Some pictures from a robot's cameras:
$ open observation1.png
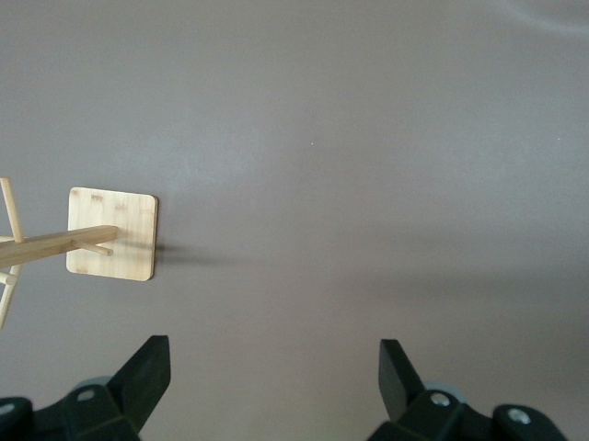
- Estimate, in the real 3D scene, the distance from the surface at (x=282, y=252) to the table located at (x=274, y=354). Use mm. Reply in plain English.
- approx 195 mm
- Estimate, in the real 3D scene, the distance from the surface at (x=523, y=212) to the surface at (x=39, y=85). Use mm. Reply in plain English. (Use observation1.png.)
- 900 mm or so.
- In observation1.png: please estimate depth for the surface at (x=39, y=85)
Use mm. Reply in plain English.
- It's 637 mm away.
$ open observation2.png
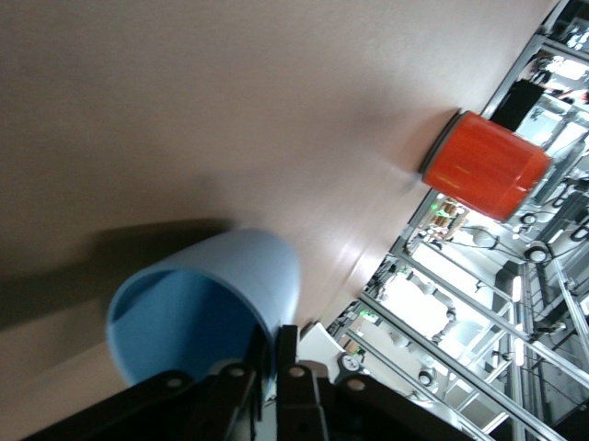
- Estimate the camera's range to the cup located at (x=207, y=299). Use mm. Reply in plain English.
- The cup located at (x=207, y=299) sits about 221 mm away.
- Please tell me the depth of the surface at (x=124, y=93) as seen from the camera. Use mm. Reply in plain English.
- It's 118 mm away.
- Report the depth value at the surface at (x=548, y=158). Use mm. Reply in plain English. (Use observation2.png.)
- That's 690 mm.
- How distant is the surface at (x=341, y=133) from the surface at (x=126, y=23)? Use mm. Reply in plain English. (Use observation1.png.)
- Estimated: 427 mm.
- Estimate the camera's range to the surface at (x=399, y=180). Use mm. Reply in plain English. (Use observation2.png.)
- The depth is 665 mm.
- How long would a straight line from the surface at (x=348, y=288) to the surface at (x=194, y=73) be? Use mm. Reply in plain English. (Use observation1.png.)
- Roughly 474 mm in a straight line.
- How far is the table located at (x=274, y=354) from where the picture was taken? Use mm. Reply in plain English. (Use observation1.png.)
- It's about 669 mm away.
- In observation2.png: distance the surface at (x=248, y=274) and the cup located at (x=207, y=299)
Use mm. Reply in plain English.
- 83 mm
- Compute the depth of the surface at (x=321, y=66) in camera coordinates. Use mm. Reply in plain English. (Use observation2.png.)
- The camera is 209 mm from the surface at (x=321, y=66).
